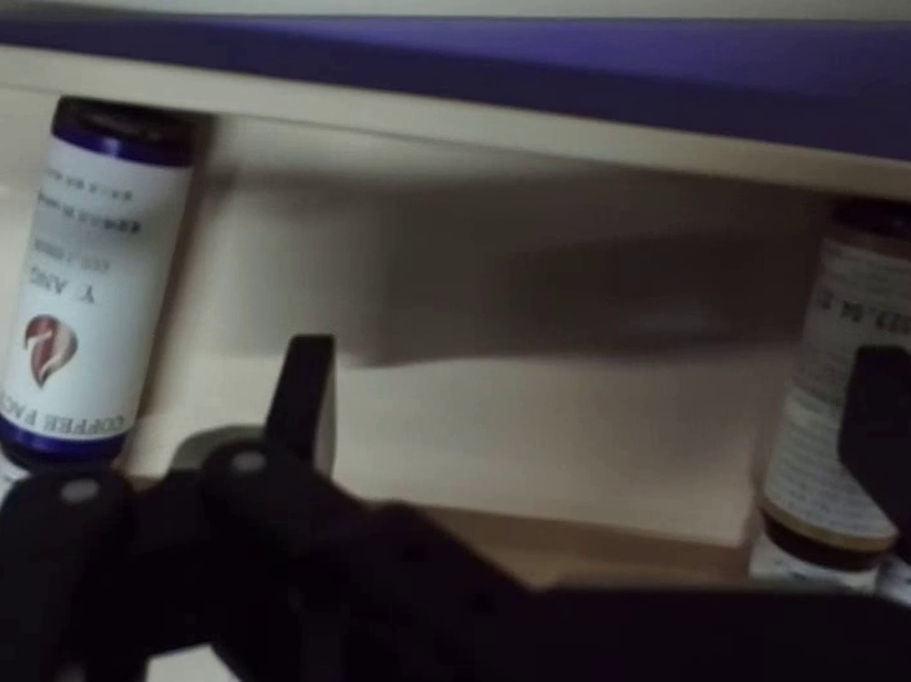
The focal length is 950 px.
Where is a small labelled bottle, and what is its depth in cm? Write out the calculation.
Location: (122, 147)
Endpoints: (17, 303), (153, 331)
Size in the image = √((153 − 17)² + (331 − 303)²) = 139 px
Real size ≈ 2.3 cm
Distance = focal length × real size / size in the image = 950 × 2.3 / 139 = 15.7 cm
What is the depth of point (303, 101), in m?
0.149
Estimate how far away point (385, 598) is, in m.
0.085
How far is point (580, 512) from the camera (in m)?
0.191
